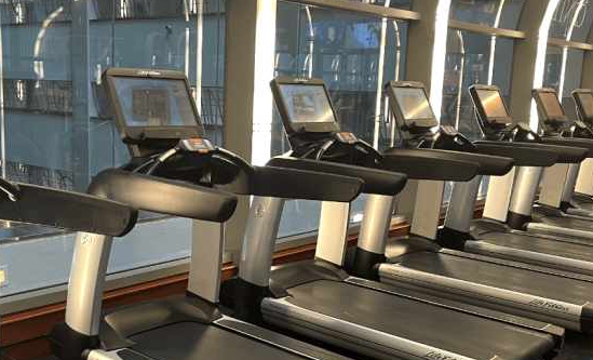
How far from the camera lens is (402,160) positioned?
4442 millimetres

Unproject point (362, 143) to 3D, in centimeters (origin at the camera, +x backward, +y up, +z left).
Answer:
(-429, 22, -39)

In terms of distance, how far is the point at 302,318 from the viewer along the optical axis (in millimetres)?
3643

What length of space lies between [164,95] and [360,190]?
1.00 metres

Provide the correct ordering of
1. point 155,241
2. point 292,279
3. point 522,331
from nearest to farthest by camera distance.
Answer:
point 522,331, point 292,279, point 155,241

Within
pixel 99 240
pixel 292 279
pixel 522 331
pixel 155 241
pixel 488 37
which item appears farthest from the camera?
pixel 488 37

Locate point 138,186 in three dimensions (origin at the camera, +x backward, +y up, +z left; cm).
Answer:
(-279, -3, 62)

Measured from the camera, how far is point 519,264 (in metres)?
4.88

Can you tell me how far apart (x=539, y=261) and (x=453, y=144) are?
1011 millimetres

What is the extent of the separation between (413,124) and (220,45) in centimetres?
143

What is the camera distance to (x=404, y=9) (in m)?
5.93

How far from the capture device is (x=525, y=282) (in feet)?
14.4

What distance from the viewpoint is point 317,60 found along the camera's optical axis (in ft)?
19.2

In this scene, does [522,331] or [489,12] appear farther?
[489,12]

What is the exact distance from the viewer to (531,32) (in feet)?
25.1

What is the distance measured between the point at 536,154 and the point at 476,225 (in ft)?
3.17

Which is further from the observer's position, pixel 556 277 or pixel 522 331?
pixel 556 277

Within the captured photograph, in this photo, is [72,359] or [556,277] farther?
[556,277]

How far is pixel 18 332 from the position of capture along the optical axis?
3332 millimetres

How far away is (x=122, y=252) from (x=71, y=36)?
4.57ft

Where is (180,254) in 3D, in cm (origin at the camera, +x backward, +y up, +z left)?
(-447, -47, 72)

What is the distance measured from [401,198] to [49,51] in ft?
10.8

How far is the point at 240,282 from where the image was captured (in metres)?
3.87
